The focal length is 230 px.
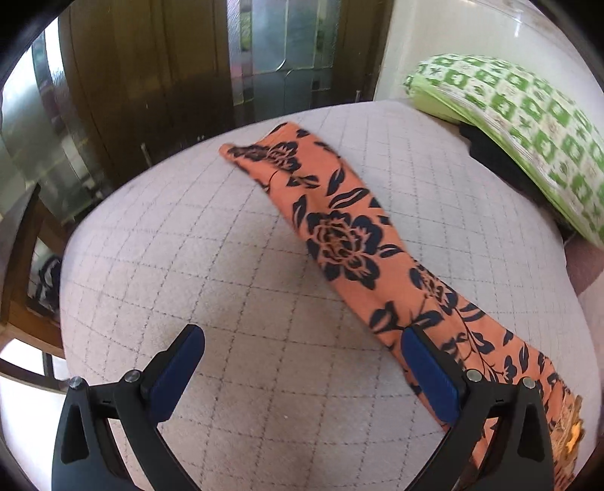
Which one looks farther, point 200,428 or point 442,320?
point 442,320

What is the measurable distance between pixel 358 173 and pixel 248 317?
19.1cm

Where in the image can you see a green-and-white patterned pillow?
[529, 132]

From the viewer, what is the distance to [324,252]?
0.175 m

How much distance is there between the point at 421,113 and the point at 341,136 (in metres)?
0.238

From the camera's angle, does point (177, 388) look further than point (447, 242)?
No

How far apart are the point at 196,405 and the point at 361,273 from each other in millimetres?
153

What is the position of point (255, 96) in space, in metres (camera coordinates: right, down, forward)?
(-0.136, -0.482, 0.559)

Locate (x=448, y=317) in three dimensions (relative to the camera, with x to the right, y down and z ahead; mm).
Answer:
(122, 48, 160)

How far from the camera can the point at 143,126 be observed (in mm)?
432

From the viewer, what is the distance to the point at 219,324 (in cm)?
15.1

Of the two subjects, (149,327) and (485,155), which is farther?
(485,155)

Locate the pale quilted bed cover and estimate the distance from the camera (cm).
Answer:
(188, 246), 18.2 cm

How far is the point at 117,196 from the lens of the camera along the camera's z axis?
0.712 feet

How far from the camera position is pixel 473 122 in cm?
26.7

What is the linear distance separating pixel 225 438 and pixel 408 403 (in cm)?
12.7

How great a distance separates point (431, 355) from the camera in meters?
0.078

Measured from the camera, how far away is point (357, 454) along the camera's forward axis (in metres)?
0.109

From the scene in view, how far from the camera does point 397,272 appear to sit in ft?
0.550

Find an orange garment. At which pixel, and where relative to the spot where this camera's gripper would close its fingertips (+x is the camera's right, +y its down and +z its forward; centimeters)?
(340,234), offset (3.4, -5.5, 6.5)
